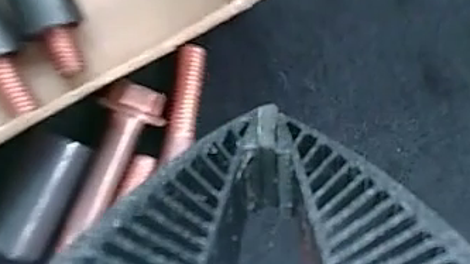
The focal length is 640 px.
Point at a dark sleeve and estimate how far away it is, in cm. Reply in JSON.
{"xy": [33, 198], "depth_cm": 15.7}
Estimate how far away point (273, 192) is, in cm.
12.0
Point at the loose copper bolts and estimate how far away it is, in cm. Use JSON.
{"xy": [139, 127], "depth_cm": 17.0}
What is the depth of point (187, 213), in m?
0.097
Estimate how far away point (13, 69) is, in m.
0.165
